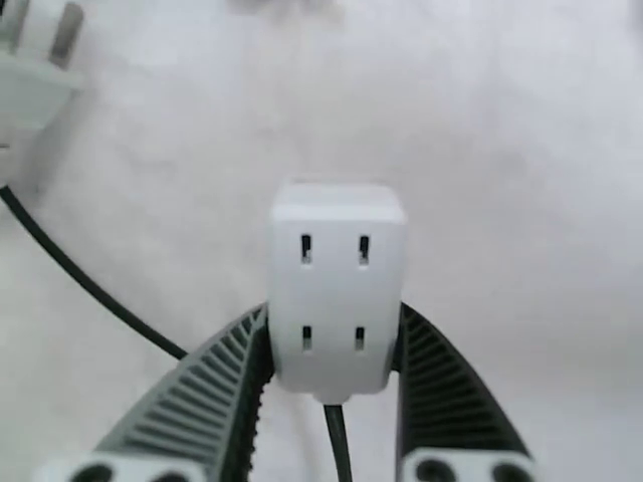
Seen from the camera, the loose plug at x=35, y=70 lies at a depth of 11 centimetres.
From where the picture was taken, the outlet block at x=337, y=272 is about 10 centimetres away.
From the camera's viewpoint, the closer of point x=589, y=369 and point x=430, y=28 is point x=430, y=28.
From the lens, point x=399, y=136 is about 12 centimetres away.
